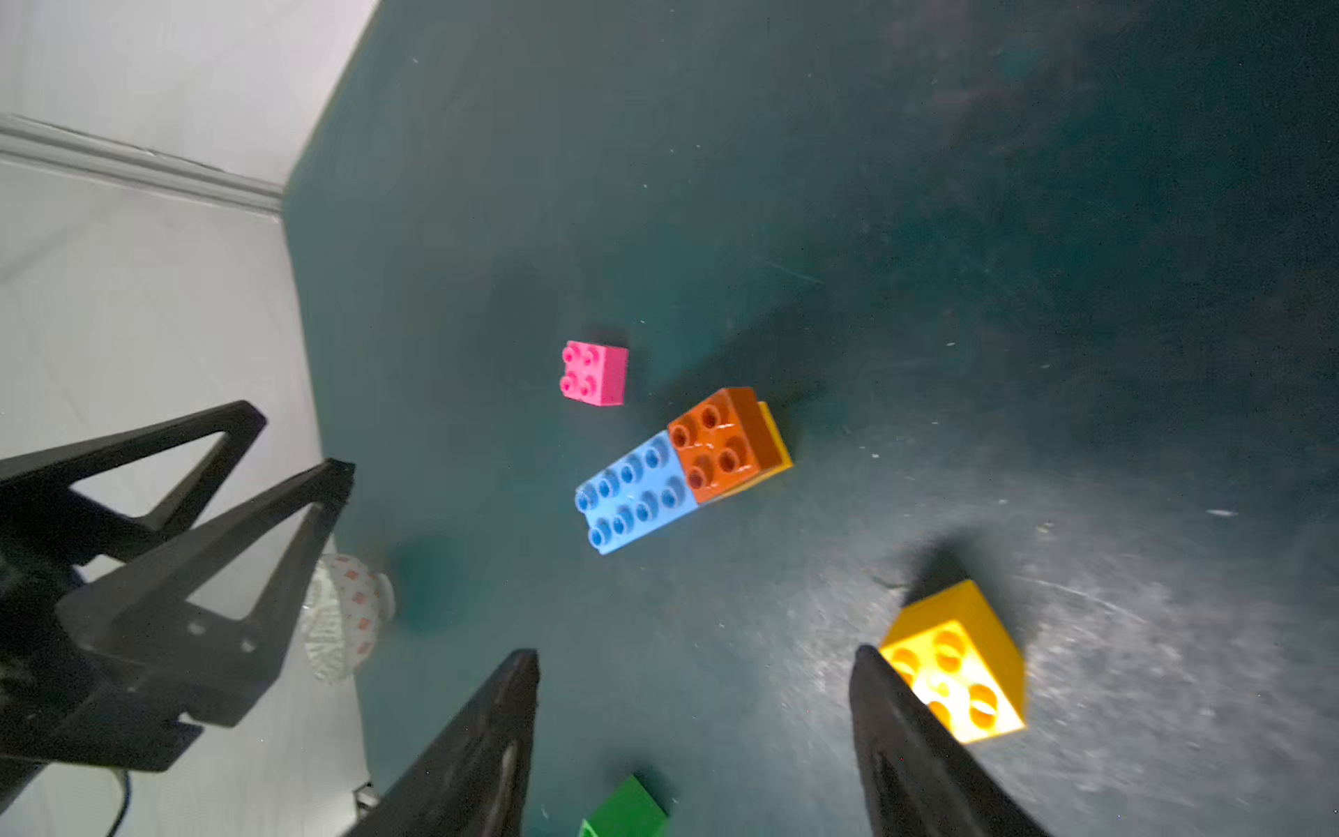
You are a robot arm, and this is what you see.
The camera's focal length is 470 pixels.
Relative to the long blue brick located at (634,498), is the yellow lego brick located at (950,649) on the left or the right in the image?

Right.

Given that the pink brick located at (597,364) won't move, must the yellow lego brick located at (950,649) go left or right to reach it?

Left.

Measured from the camera, is the pink brick located at (597,364) farther or closer than the orange brick located at (722,443)?

Farther.

Does the orange brick located at (722,443) span less than 80 millimetres in width?

Yep.

In the picture, would the yellow lego brick located at (950,649) be moved right or left to get to the orange brick located at (722,443)?

Left.

In terms of width, is the long blue brick located at (634,498) smaller than 20 millimetres?

Nope.

Is the pink brick located at (597,364) narrow enough to fit in a gripper that opens to 50 millimetres?

Yep.

Versus the pink brick located at (597,364), is the yellow lego brick located at (950,649) closer or farther in camera depth?

Closer.

